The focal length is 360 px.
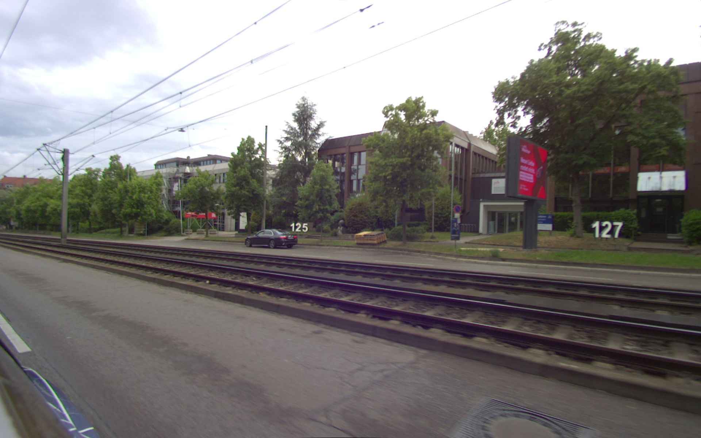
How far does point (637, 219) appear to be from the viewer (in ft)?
81.8

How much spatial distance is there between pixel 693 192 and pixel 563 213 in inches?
282

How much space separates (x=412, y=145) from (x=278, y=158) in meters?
26.1

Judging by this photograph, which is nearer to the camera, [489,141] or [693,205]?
[693,205]

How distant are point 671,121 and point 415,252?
15.1 metres

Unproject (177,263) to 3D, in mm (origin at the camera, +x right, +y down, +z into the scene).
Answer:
(-6935, 1837, 15053)

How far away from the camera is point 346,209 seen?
117 ft

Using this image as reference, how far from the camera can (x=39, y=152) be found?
91.3 ft

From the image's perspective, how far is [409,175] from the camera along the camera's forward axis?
2443cm

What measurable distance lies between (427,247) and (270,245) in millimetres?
12267

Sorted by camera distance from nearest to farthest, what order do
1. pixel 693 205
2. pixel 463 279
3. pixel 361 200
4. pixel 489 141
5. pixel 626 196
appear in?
pixel 463 279
pixel 693 205
pixel 626 196
pixel 361 200
pixel 489 141

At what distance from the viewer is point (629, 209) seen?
1002 inches

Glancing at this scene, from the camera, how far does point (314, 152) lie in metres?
45.6

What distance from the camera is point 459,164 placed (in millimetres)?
37603

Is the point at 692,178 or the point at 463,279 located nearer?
the point at 463,279

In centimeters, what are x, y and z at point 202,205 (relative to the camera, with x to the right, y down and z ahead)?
(-1595, -133, 4085)

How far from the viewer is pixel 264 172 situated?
120ft

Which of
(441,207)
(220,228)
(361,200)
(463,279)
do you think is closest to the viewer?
(463,279)

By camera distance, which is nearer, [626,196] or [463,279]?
[463,279]

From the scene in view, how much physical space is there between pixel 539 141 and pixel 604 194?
9464 mm

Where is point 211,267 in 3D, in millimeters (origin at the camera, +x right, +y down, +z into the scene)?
(-5001, 1800, 13619)

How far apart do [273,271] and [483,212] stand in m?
29.7

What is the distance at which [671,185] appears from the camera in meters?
23.3
